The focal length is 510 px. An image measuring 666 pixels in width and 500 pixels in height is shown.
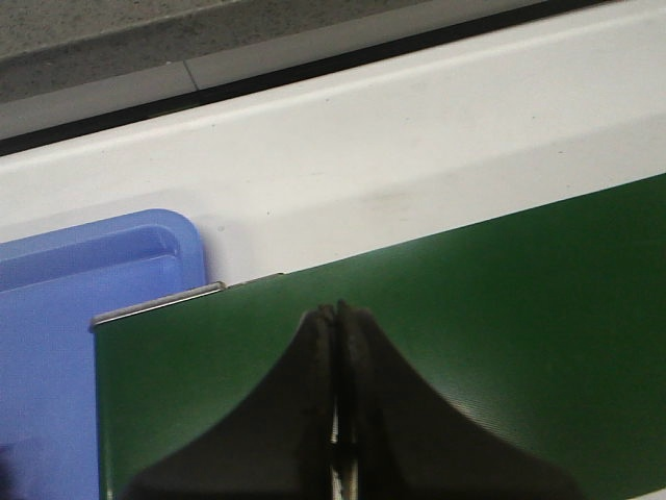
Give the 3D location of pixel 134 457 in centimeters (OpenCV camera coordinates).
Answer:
(-10.0, 11.6, 25.8)

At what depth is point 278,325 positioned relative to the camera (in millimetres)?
278

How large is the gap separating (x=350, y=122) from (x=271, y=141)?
0.215 ft

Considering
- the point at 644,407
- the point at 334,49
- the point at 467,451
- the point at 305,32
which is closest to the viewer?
the point at 467,451

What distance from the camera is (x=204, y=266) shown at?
1.112 ft

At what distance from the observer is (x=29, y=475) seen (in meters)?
0.32

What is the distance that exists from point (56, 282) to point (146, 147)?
0.12 metres

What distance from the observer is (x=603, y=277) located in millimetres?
274

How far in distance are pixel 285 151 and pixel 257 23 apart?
95 millimetres

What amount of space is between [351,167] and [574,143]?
16.8 centimetres

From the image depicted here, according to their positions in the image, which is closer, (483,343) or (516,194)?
(483,343)

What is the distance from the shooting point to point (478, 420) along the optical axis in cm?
25.1

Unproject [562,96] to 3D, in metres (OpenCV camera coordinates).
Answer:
(0.179, -0.102, 0.404)

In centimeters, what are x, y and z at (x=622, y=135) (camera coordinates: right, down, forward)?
(21.5, -6.8, 38.4)

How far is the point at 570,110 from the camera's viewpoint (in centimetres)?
39.8

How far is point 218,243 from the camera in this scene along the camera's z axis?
1.231 ft

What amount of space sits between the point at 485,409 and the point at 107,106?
0.36 meters

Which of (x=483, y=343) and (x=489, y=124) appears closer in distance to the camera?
(x=483, y=343)

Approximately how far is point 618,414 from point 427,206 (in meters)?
0.18

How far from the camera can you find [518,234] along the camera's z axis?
288mm

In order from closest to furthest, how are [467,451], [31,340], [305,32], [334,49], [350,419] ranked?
[467,451] < [350,419] < [31,340] < [305,32] < [334,49]

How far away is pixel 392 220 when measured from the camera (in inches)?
14.63

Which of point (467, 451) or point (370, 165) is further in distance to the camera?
point (370, 165)
